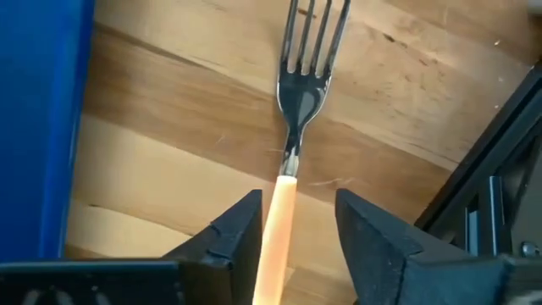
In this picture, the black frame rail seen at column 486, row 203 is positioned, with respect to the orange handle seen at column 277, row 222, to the right.
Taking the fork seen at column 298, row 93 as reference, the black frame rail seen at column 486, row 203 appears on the right side in the photo.
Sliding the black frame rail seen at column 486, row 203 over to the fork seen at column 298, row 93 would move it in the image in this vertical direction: up.
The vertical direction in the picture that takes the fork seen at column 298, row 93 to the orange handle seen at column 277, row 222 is down.
